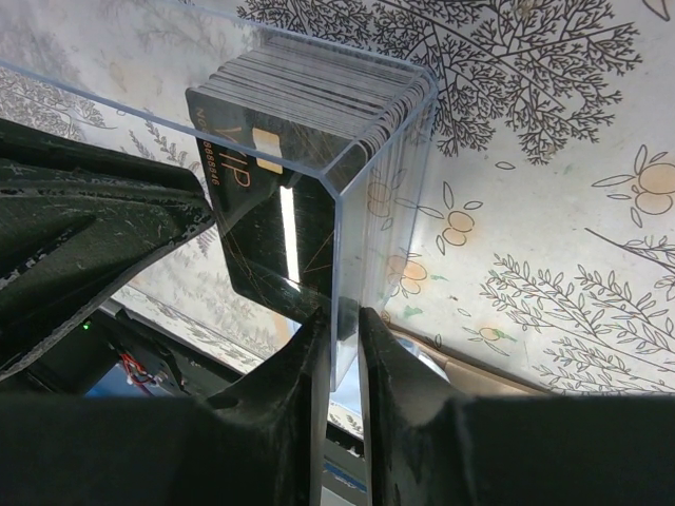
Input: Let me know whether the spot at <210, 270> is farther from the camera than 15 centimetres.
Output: yes
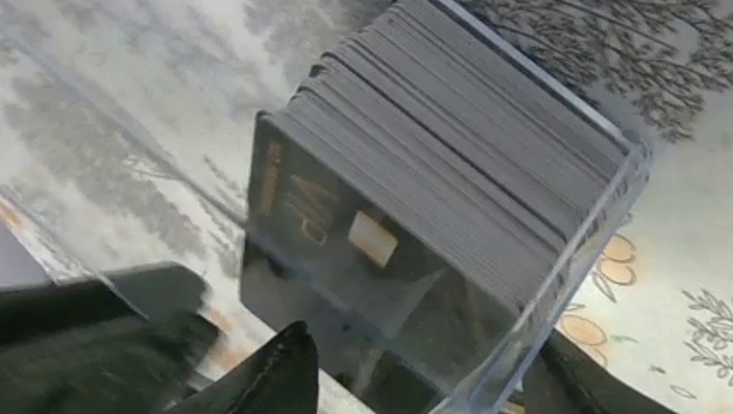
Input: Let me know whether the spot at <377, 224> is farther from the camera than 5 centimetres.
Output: yes
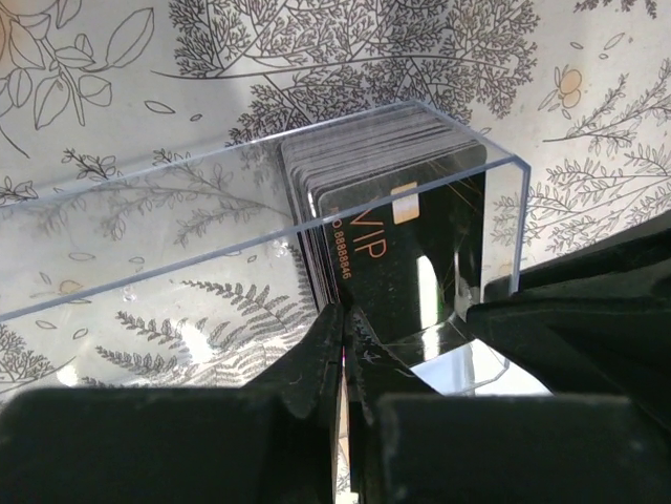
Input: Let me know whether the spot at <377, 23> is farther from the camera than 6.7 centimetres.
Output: yes
